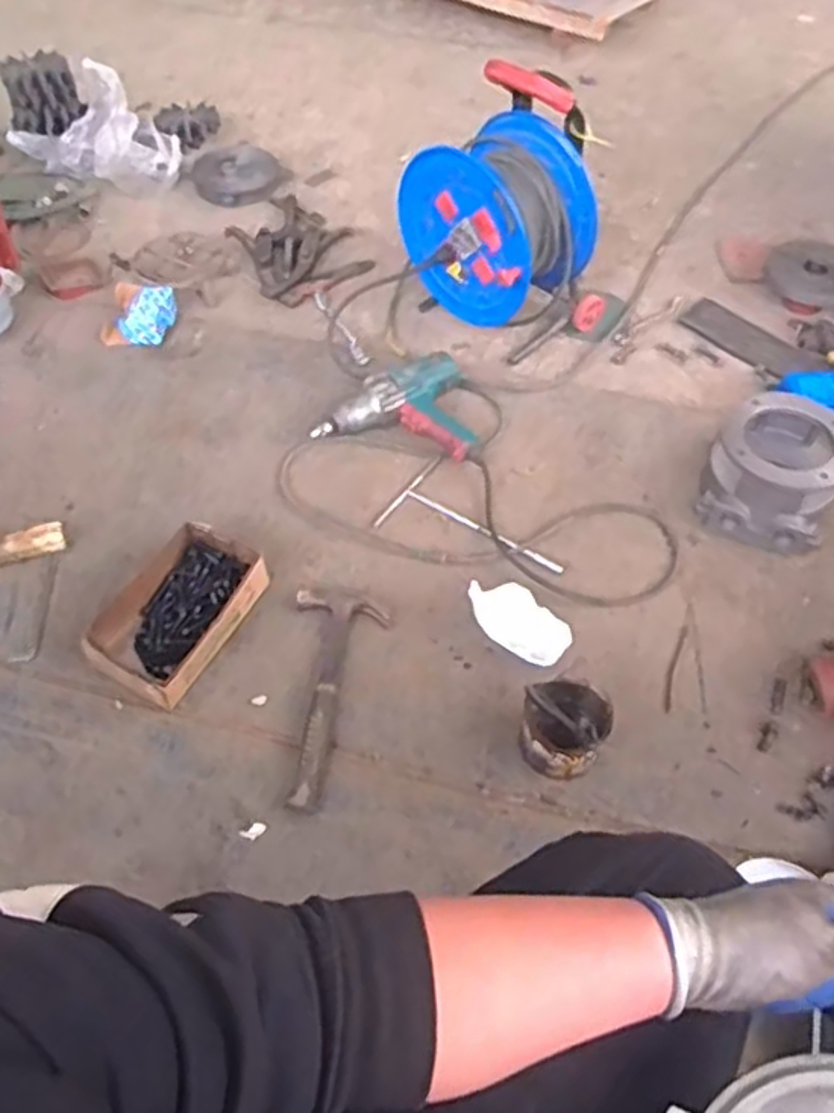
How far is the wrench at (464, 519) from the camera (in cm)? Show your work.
Opposite edges: (372, 521), (565, 571)
Real span across the line of sight ≈ 29.9 cm
Apparent span = √((565 − 372)² + (571 − 521)²) = 199 px
Focal length ≈ 860 px
Depth = focal length × real span ÷ apparent span = 860 × 29.9 ÷ 199 = 129.2 cm
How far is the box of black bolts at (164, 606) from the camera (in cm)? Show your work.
Opposite edges: (236, 541), (121, 685)
Real span across the line of sight ≈ 24.9 cm
Apparent span = √((236 − 121)² + (685 − 541)²) = 184 px
Depth = focal length × real span ÷ apparent span = 860 × 24.9 ÷ 184 = 116.4 cm
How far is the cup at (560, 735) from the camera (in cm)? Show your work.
Opposite edges: (566, 679), (566, 780)
Real span across the line of sight ≈ 12.3 cm
Apparent span = 780 − 679 = 101 px
Depth = focal length × real span ÷ apparent span = 860 × 12.3 ÷ 101 = 104.7 cm
